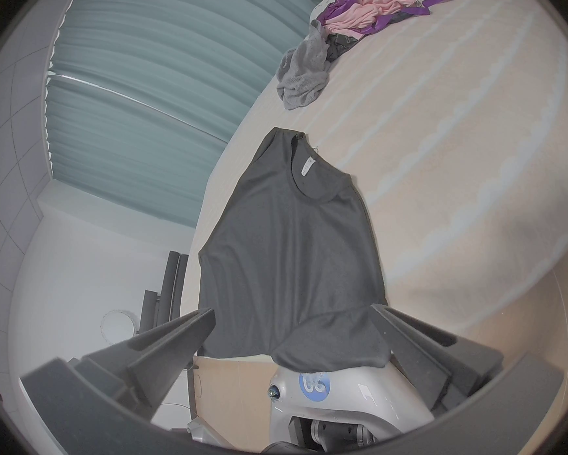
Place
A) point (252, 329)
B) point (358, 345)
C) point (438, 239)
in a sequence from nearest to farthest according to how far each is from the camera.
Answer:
point (438, 239) < point (358, 345) < point (252, 329)

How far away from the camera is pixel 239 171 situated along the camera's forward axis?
0.61 m

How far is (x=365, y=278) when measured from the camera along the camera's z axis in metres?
0.14

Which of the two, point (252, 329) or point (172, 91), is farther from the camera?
point (172, 91)

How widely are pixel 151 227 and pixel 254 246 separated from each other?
262.6cm

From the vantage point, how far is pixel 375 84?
0.19 metres

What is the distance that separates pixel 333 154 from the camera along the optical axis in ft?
0.76

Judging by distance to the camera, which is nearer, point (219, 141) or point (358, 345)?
point (358, 345)

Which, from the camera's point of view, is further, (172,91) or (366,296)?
(172,91)

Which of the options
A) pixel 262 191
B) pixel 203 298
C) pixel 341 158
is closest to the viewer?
pixel 341 158

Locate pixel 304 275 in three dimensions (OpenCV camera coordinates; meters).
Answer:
(0.025, 0.060, 0.205)

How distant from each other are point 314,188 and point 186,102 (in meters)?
1.71

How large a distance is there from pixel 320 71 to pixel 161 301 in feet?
8.38

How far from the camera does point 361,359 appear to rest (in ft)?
0.41

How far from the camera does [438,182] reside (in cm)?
11.0

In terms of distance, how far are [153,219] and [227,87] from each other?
6.974 feet

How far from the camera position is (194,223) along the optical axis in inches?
99.85

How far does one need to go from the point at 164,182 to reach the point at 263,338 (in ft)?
7.54

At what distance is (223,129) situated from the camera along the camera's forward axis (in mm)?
1468

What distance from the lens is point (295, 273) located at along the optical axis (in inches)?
8.52

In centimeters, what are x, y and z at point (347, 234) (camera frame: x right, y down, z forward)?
(6.8, 0.7, 17.4)

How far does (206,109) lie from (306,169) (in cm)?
161.3

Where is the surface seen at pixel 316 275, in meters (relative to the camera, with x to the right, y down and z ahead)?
(0.038, 0.056, 0.190)
